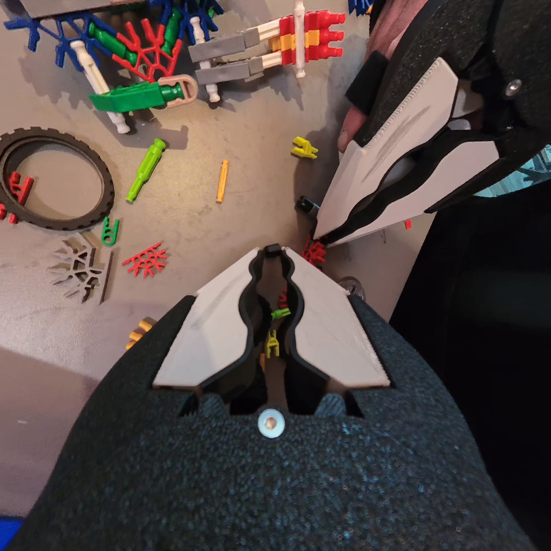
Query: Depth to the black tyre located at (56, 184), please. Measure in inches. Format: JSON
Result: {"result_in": 4.4}
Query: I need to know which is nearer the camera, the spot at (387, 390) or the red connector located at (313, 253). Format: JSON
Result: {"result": "spot at (387, 390)"}
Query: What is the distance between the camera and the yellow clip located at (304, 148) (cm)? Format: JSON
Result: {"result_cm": 16.6}
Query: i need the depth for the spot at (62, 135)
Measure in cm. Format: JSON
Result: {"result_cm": 10.7}
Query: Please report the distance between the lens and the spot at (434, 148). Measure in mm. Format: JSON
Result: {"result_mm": 125}
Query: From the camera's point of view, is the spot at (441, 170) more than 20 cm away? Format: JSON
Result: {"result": false}
